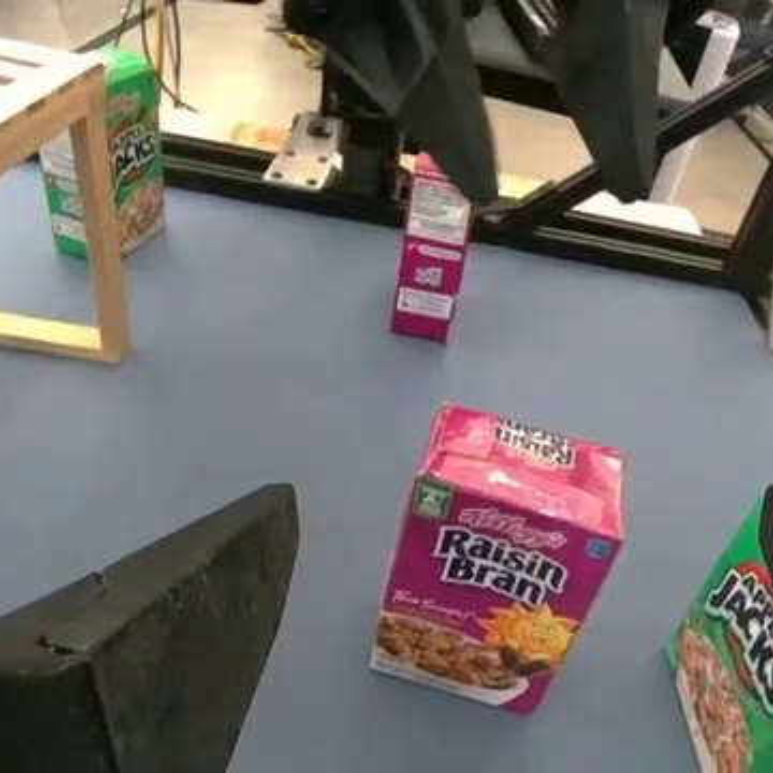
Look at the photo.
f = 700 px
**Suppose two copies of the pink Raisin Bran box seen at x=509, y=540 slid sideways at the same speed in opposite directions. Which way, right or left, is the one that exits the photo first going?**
Right

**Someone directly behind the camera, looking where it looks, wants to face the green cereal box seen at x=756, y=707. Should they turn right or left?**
Right

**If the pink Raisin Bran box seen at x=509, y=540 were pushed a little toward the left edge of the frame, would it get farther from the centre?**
No

